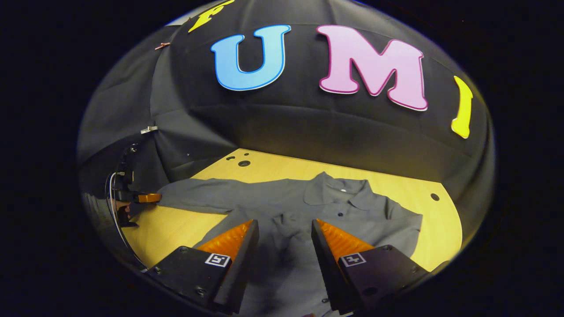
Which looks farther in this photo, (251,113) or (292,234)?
(251,113)

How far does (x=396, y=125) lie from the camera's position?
336 millimetres

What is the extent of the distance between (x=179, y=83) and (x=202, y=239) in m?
0.810

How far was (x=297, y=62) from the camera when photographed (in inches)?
13.08

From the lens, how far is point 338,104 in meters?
0.384

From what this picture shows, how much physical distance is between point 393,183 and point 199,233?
0.664 m

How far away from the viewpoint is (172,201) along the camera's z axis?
33.4 cm

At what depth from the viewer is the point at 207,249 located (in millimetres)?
77

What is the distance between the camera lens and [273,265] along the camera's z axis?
0.657ft

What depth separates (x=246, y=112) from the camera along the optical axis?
524mm

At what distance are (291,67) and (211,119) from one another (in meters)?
0.480

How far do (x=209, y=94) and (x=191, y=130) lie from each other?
0.844ft

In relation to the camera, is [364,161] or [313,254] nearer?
[313,254]

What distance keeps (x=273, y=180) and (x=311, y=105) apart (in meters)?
0.313

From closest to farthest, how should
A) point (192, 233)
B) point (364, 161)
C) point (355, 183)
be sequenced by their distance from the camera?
point (192, 233) → point (355, 183) → point (364, 161)

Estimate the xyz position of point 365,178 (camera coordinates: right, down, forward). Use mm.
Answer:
(312, 72, 469)

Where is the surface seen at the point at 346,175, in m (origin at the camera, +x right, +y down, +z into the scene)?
(0.244, 0.055, 0.501)

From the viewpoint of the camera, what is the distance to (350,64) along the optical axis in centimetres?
27.9

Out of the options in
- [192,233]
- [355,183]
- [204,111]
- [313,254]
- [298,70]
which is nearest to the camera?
[313,254]

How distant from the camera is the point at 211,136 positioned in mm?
682

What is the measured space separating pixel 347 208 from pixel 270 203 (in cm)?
21.9

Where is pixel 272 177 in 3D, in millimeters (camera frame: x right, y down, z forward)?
(-38, 64, 513)

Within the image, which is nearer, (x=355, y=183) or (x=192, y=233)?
(x=192, y=233)
